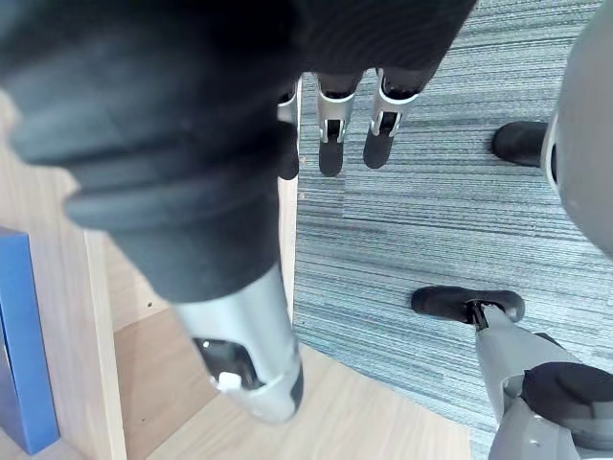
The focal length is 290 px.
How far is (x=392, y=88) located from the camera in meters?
0.119

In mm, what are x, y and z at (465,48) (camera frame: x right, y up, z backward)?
(288, 329, -495)

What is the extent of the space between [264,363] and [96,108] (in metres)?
0.055

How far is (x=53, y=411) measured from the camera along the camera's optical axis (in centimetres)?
39.8

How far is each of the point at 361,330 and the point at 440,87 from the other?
0.519 metres

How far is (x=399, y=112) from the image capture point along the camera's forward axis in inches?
5.52

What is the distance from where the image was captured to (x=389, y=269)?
0.624 metres

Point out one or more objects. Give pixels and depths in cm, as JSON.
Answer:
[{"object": "grey striped carpet", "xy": [431, 219], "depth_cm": 57.0}]

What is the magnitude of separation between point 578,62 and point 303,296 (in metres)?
0.637

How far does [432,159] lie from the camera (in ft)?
1.808

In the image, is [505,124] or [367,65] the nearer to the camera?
[367,65]

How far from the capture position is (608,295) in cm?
47.1

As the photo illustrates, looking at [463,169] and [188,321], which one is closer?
[188,321]

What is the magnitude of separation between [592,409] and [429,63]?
24.8cm

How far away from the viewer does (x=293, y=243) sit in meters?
0.712

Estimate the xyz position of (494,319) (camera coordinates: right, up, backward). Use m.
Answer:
(0.275, -0.110, -0.402)

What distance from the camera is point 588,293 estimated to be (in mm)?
483

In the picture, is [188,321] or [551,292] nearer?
[188,321]
